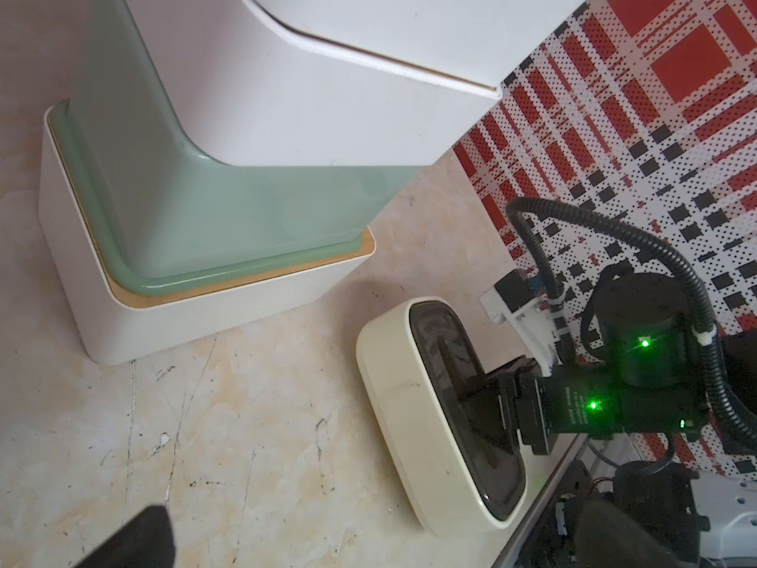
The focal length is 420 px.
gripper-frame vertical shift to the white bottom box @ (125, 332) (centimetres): 4.4 down
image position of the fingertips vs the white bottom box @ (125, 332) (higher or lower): lower
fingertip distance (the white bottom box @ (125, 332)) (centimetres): 21.2
